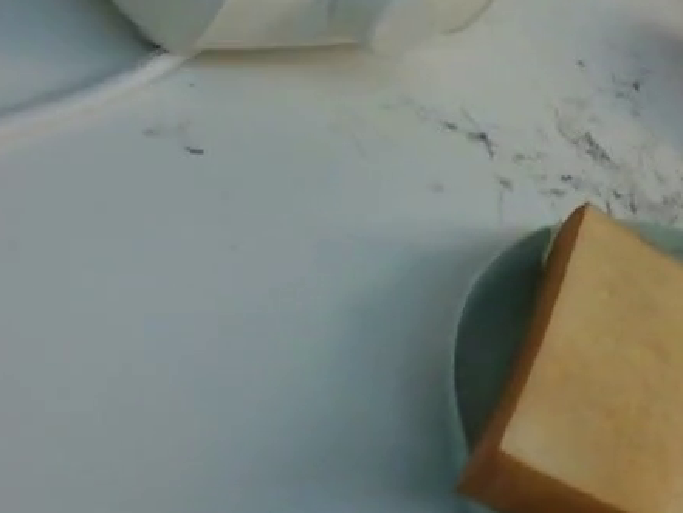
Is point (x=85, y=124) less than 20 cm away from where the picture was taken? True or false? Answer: false
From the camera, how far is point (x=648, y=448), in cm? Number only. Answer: 32.6
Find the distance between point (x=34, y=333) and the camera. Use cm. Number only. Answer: 32.6
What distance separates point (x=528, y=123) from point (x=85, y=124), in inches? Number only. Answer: 6.5
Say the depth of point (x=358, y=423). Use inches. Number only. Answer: 13.6
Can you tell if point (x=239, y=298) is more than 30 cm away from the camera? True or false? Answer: true
